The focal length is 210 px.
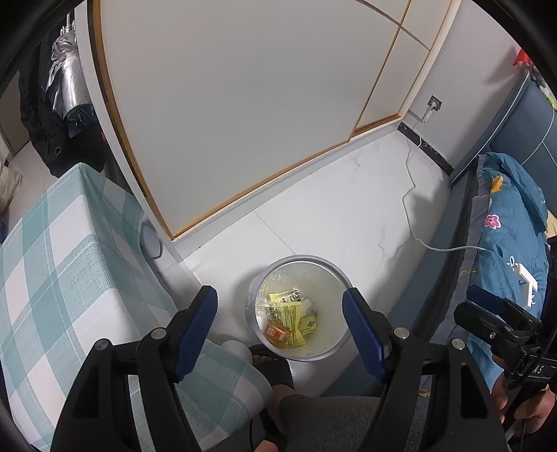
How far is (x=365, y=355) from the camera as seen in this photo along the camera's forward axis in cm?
7.3

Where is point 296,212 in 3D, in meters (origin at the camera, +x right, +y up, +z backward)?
(0.066, 0.086, -0.734)

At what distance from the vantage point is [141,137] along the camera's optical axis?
24.3 cm

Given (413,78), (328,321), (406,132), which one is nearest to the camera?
(328,321)

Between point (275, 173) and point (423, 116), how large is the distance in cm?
122.3

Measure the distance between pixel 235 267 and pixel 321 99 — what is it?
52.7 cm

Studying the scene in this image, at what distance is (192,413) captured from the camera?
115 millimetres

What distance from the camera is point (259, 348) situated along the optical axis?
49.3cm

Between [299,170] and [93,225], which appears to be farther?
[299,170]

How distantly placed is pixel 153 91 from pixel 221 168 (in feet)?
0.818

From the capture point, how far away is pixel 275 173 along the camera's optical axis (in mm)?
633

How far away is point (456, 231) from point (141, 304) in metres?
0.814

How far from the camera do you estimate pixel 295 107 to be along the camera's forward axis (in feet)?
1.431

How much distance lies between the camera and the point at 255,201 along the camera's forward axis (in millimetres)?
668

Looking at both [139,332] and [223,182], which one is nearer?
[139,332]

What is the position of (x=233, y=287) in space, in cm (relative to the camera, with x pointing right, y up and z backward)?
(-12.6, -14.2, -58.8)

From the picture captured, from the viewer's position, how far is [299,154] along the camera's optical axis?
63.7 centimetres

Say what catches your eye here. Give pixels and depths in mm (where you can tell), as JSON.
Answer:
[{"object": "trash bin", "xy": [256, 290], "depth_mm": 371}, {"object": "pale marbled floor", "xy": [348, 215], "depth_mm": 765}, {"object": "orange-brown sachet", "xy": [277, 334], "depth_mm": 494}, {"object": "blue flowered quilt", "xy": [512, 222]}, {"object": "plaid-covered bed", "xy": [69, 264]}]
